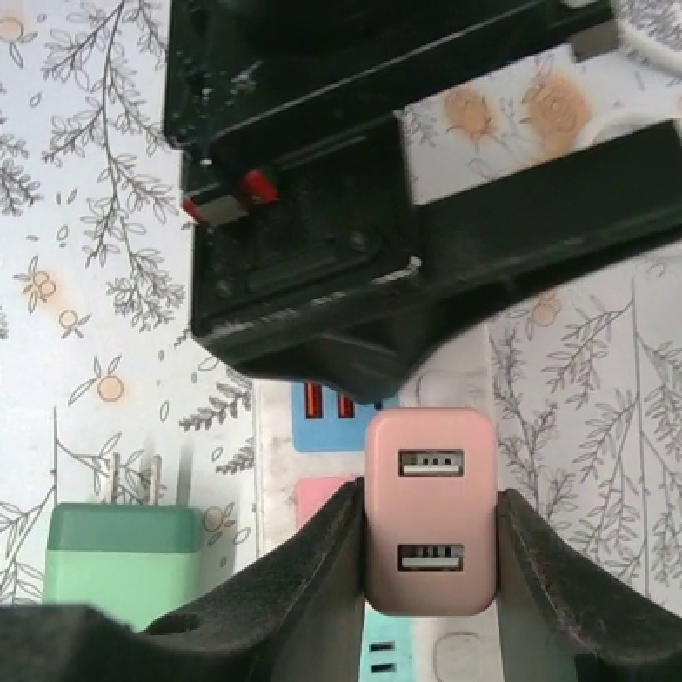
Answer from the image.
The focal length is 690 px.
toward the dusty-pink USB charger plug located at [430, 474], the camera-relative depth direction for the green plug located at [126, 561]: closer
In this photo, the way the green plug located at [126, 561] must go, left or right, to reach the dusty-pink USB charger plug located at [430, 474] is right.
